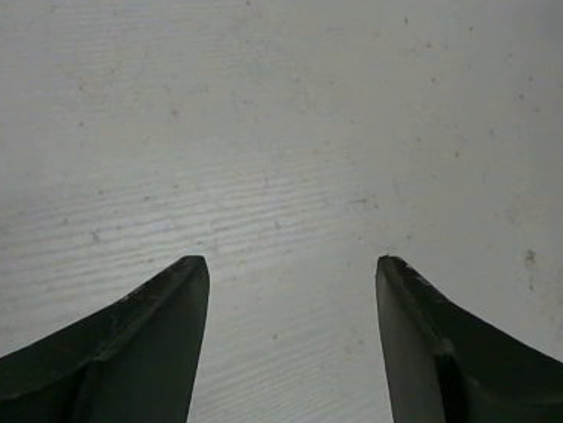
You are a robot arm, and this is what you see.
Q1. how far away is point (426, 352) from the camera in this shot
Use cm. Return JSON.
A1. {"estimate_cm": 8.9}

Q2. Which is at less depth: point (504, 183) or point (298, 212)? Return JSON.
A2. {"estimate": "point (298, 212)"}

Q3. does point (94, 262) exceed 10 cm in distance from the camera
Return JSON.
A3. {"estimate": true}

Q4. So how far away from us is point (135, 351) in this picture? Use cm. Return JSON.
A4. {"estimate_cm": 9.6}

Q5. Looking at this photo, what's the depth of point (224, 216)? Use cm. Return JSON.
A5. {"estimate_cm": 26.8}

